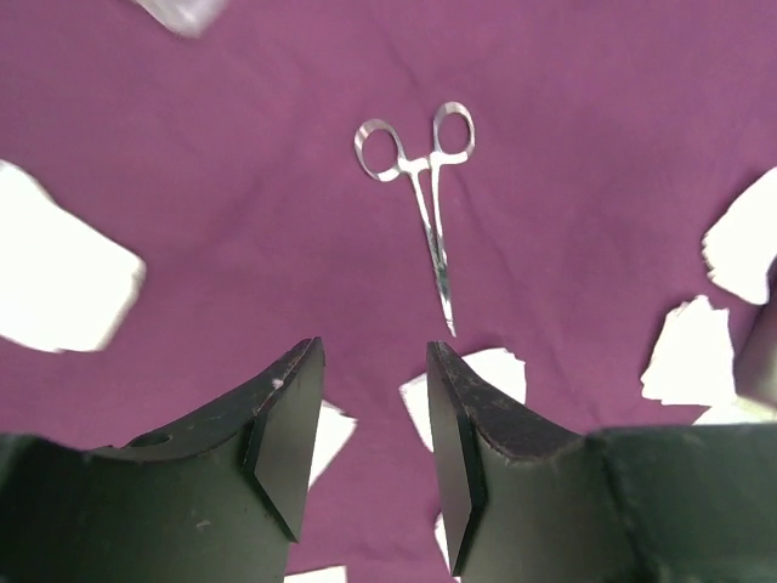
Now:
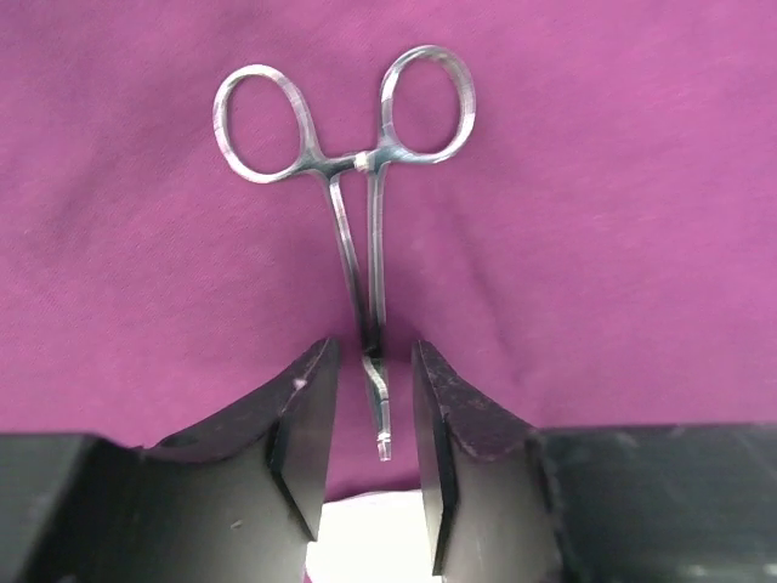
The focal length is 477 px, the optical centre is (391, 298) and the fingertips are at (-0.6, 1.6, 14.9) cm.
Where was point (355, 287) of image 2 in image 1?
[430, 240]
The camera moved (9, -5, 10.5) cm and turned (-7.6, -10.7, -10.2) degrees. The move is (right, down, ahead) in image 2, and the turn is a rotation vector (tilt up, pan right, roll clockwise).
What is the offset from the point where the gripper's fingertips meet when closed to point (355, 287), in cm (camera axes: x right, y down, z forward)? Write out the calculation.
In image 1: (430, 240)
Lens distortion: small
With the camera's turn undone = (430, 240) rotated by (7.6, 10.7, 10.2) degrees = (540, 188)
Parallax in x = 540 − 355 = 185 px
Pixels from centre = 540 − 391 = 149 px
Depth = (focal length × move right − pixels from centre × move ahead) / parallax = (477 × 9 − 149 × 10.5) / 185 = (4293 − 1564.5) / 185 = 2728.5 / 185 = 14.7 cm
Right of the camera = (x − centre x) × depth / focal length = (355 − 391) × 14.7 / 477 = -1.1 cm
Down from the camera = (y − centre y) × depth / focal length = (287 − 298) × 14.7 / 477 = -0.3 cm
From the fingertips = (right, down, depth) − fingertips = (-1.1, -0.3, 14.7) − (-0.6, 1.6, 14.9) = (-0.5, -1.9, -0.2) cm
Between the fingers? maybe
